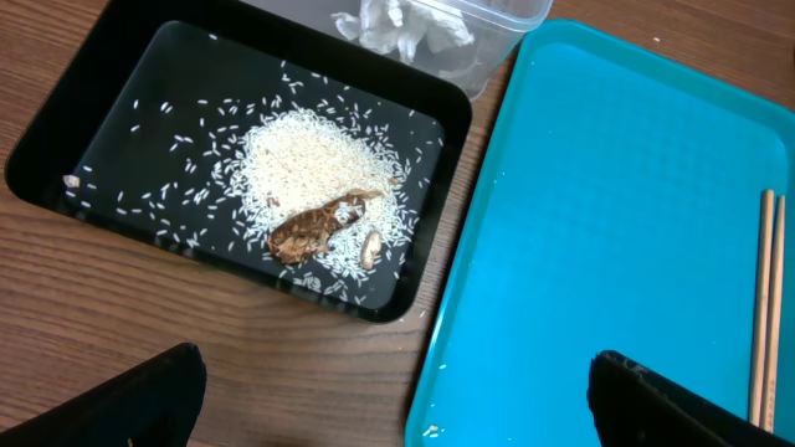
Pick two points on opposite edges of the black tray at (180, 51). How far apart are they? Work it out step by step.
Actual span ~ 26.9 cm
Edges: (62, 77), (440, 209)
Span in pixels = sqrt((440 - 62)**2 + (209 - 77)**2) = 400 px
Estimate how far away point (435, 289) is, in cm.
30.9
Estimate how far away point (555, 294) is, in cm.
32.1
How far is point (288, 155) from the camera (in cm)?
31.0
